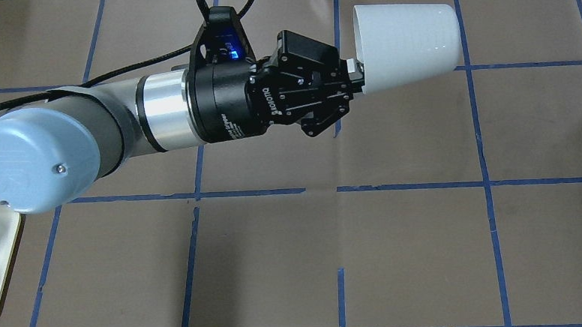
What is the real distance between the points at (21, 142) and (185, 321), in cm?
48.6
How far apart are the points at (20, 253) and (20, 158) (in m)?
0.58
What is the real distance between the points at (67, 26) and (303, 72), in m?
0.82
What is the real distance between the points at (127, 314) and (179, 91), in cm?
47.0
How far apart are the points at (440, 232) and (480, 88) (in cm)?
29.2
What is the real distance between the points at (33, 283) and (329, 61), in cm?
65.9
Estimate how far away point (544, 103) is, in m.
0.93
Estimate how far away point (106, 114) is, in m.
0.45
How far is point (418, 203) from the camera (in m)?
0.86
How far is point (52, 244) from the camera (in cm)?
87.1
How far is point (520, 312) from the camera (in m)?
0.78
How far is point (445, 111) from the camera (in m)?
0.94
